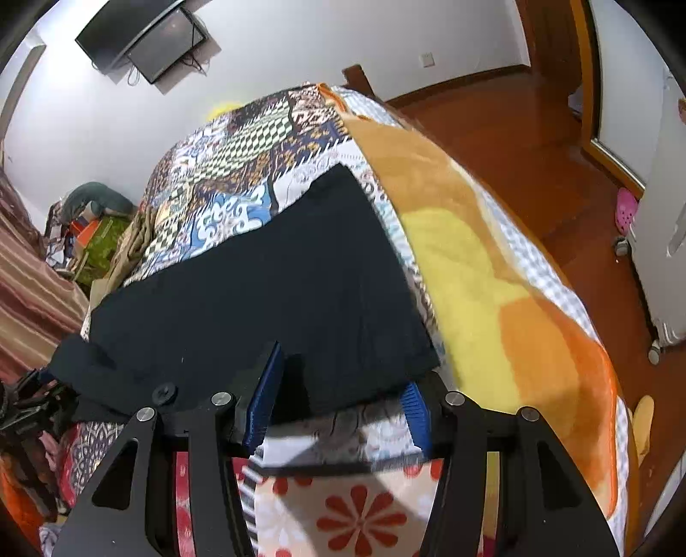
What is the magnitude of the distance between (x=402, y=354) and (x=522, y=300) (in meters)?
0.088

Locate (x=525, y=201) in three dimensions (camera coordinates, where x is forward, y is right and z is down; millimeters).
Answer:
(707, 661, -288)

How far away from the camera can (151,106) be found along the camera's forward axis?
0.994 m

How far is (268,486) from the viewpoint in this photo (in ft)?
0.330

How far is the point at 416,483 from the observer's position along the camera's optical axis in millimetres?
89

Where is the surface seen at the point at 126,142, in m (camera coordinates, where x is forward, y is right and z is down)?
(1.085, -1.287, -0.889)

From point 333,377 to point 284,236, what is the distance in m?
0.119

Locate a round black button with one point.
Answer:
(165, 392)

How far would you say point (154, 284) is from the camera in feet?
0.793

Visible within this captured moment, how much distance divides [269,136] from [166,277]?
314 mm

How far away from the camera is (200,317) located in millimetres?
176

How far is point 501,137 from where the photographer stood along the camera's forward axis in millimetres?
883

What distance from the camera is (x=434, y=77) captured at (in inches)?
47.41

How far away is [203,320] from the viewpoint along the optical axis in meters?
0.173

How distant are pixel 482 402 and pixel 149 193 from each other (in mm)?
851

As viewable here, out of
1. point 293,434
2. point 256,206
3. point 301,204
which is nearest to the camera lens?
point 293,434

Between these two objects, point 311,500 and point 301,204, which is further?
point 301,204

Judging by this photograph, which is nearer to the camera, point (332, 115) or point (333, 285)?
point (333, 285)
